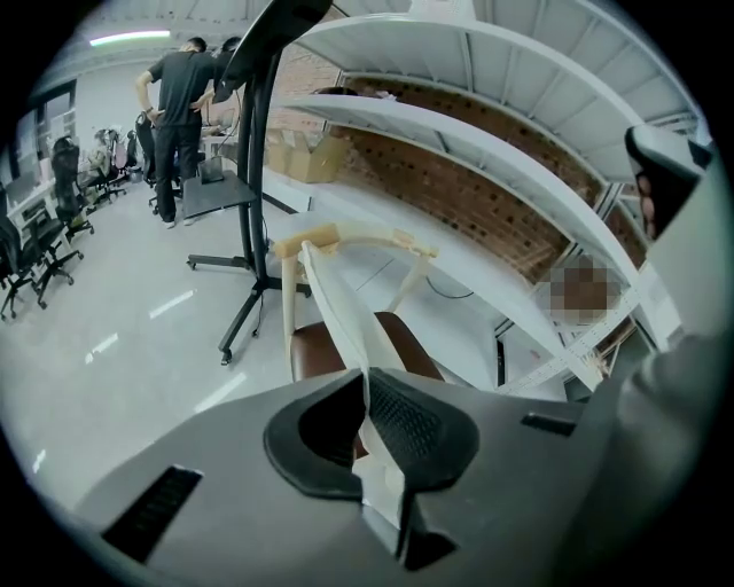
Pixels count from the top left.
Prompt: From where this photo was taken, how far away is point [315, 155] (centimeters)?
Response: 65.0

Prompt: how far is it point [424, 171] to the brick wall at [450, 181]
Answer in centimeters.
Response: 18.2

Prompt: I need to know if the seat at [307, 352] is closer than 50 cm to the camera.
Response: yes

